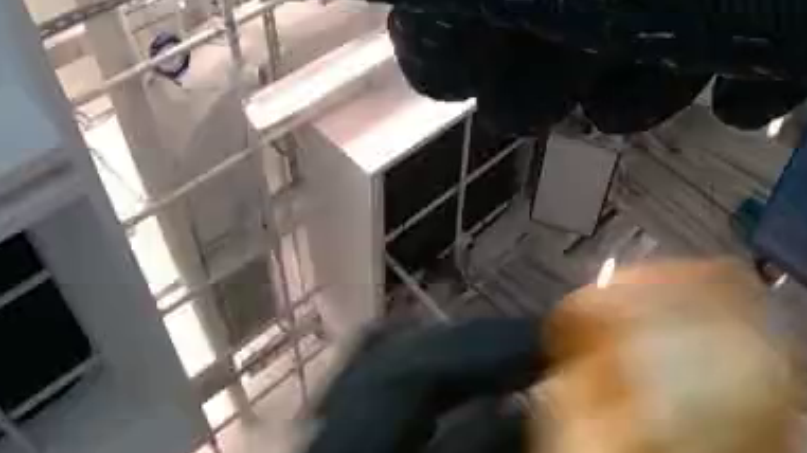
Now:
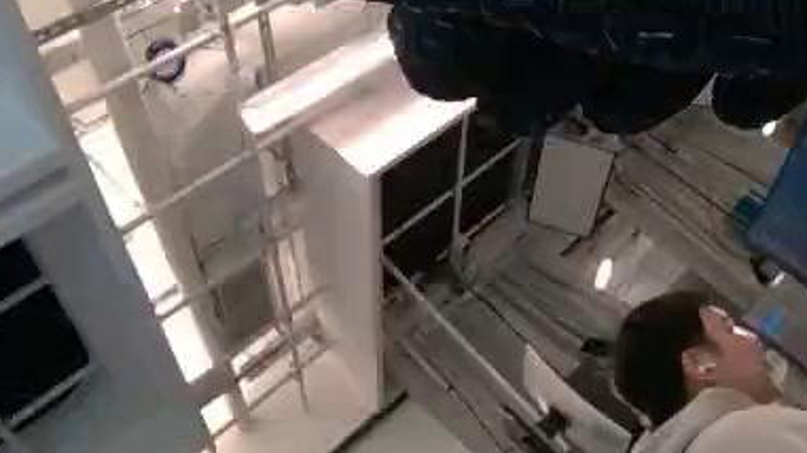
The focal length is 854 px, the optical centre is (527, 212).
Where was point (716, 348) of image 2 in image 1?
moved
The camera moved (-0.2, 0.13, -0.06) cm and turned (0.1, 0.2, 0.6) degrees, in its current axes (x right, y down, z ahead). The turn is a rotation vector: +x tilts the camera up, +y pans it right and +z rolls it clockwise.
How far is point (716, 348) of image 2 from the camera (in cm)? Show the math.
In image 1: it moved, so can't triangulate
Depth by eye ~ 126.4 cm
